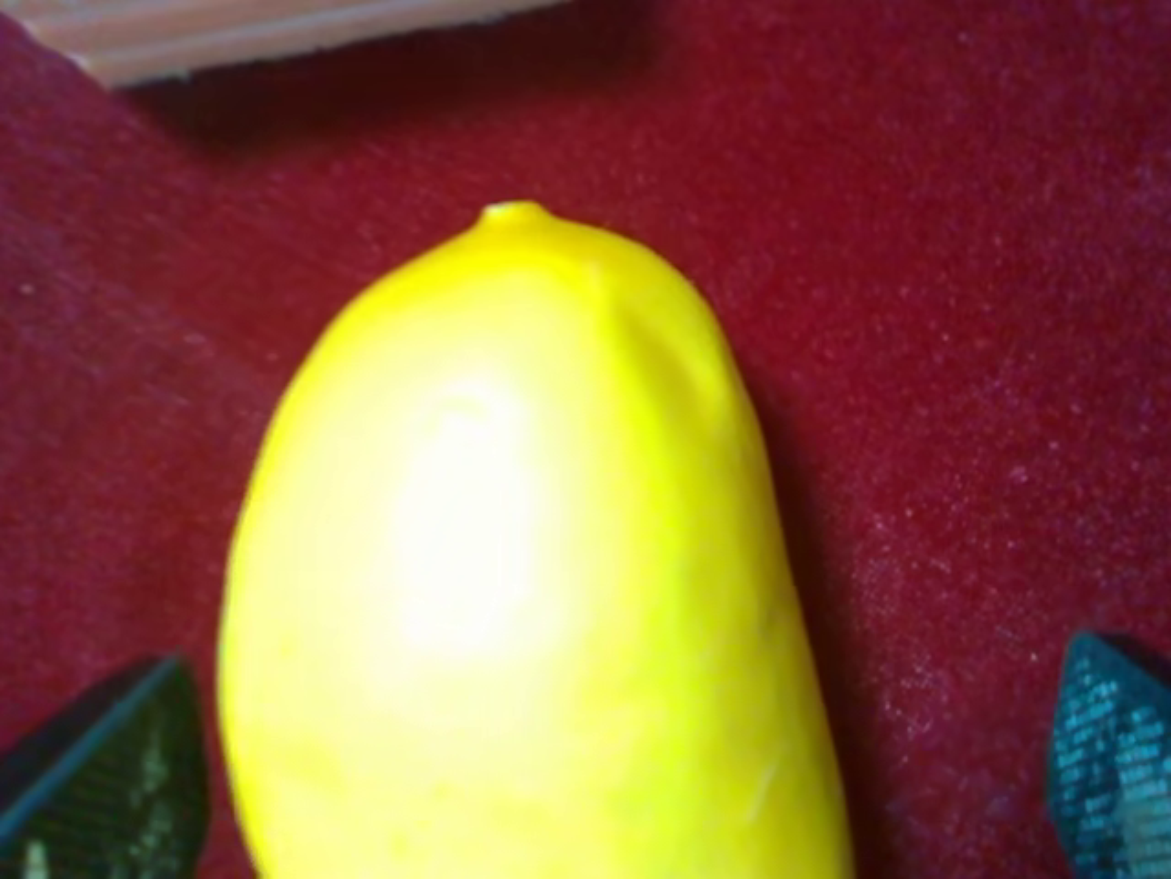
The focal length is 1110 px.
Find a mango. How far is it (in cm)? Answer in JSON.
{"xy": [531, 552], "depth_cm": 9.5}
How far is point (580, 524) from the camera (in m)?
0.096
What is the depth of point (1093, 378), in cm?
14.6
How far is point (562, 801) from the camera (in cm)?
9.3
